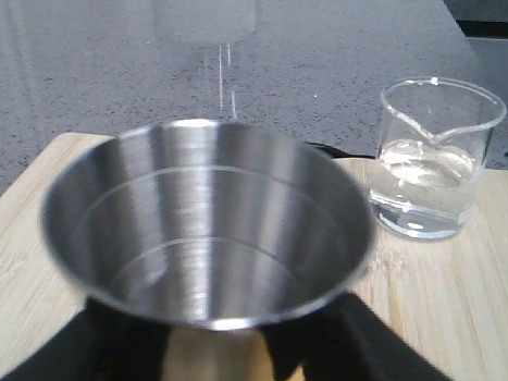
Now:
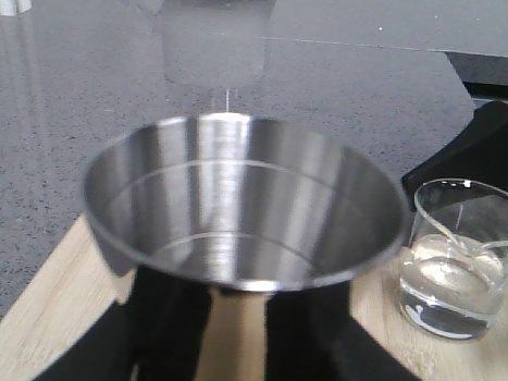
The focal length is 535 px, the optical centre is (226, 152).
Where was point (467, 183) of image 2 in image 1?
[434, 80]
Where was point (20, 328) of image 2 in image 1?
out of view
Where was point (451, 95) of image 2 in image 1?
[442, 28]
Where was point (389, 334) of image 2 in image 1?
hidden
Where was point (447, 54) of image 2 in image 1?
out of view
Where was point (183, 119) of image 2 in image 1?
moved
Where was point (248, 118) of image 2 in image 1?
moved
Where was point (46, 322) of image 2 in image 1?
[9, 237]
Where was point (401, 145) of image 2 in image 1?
[387, 74]
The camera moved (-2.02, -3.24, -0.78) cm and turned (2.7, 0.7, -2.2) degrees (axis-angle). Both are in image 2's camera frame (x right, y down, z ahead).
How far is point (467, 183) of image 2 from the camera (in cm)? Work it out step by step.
Match in image 1: (434, 80)
Lens distortion: small
Corrected for the turn = (434, 80) rotated by (-2.7, -0.7, 2.2) degrees = (428, 114)
Shift in y = 114 - 183 = -69 px
Pixels from centre = 114 - 152 = -38 px
Depth = (focal length · move down - pixels from centre · move ahead) / shift = (535 · (-3.24) - (-38) · (-0.78)) / (-69) = (-1733.4 - 29.64) / (-69) = -1763.04 / (-69) = 25.6 cm
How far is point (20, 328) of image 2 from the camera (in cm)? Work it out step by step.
Match in image 1: out of view, so can't triangulate
Depth by eye ≈ 24.9 cm
